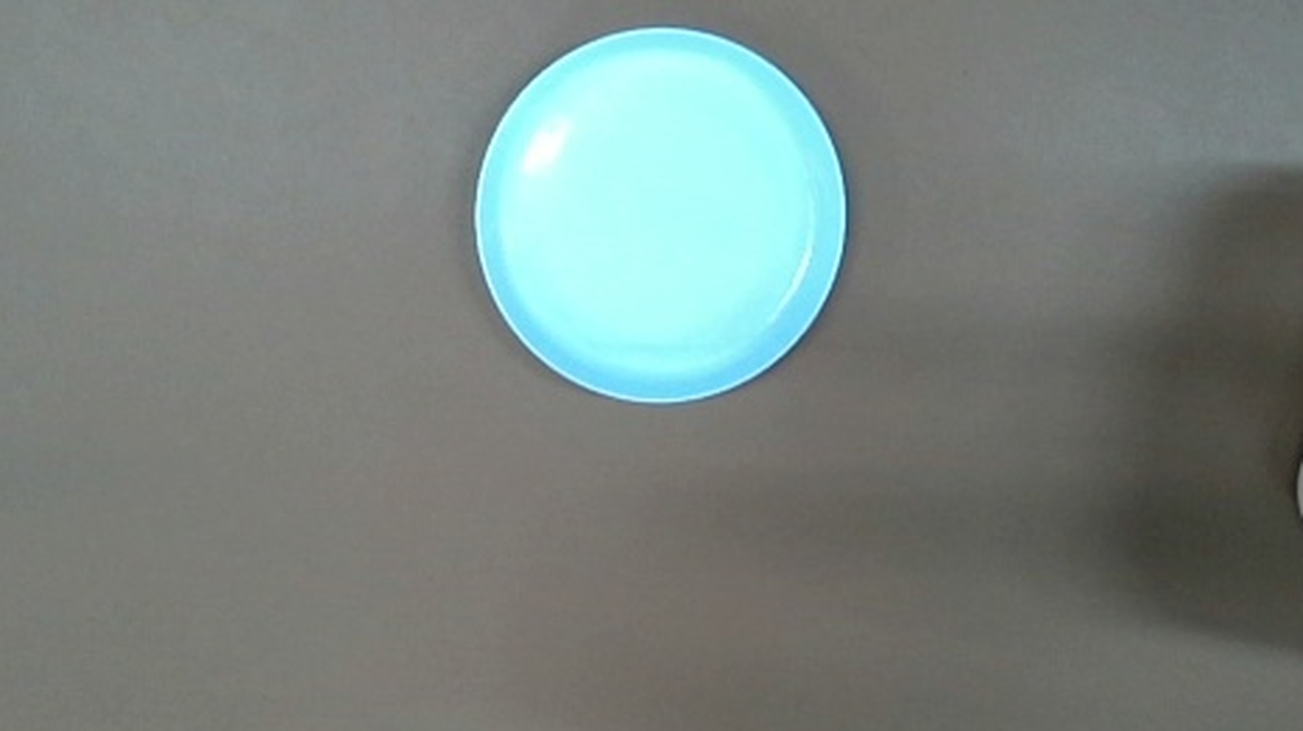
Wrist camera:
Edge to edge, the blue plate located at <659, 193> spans 186 mm.
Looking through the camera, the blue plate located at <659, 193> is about 555 mm away.
